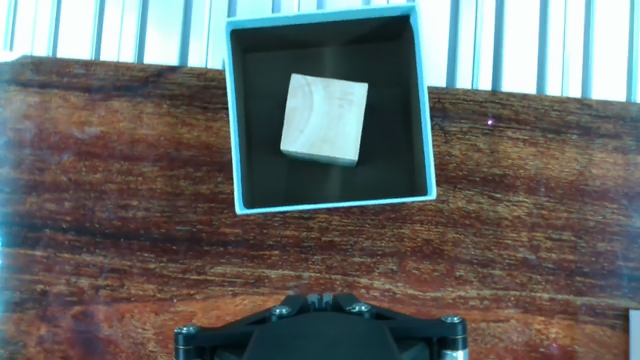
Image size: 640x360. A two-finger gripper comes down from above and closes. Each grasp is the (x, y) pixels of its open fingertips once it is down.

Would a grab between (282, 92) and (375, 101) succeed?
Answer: Yes

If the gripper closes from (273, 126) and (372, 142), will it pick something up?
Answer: Yes

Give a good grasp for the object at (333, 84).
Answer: [[275, 117], [373, 130]]

